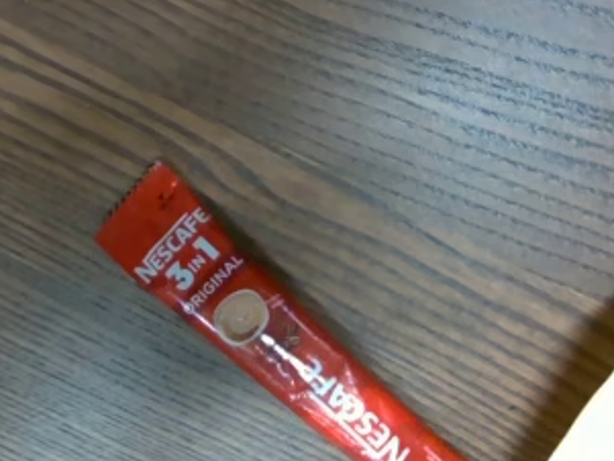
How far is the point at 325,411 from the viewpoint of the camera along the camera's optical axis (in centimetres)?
21.7

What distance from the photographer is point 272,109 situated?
0.207 meters

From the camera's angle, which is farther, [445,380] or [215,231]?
[445,380]

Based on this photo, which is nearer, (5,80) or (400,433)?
(5,80)

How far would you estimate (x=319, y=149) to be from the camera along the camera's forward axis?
0.210 m

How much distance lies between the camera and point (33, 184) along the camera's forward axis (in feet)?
0.684

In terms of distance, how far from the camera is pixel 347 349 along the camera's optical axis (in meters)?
0.224

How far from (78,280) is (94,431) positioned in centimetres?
5.7

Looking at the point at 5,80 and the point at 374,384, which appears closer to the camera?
the point at 5,80

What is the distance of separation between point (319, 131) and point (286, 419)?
9.9cm

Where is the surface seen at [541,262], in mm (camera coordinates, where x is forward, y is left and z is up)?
(220, -73, -10)

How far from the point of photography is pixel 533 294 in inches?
8.75

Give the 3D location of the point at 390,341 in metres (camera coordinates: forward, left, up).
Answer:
(0.224, -0.027, -0.037)

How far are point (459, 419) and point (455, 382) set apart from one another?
1.4 centimetres

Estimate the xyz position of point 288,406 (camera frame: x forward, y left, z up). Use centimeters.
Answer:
(21.9, 0.6, -5.9)

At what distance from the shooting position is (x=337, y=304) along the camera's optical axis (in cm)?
22.1

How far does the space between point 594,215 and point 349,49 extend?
9.1 cm

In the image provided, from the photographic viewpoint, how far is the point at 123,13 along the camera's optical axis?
199 millimetres

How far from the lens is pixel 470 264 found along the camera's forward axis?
0.720ft

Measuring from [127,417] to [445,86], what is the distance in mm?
153
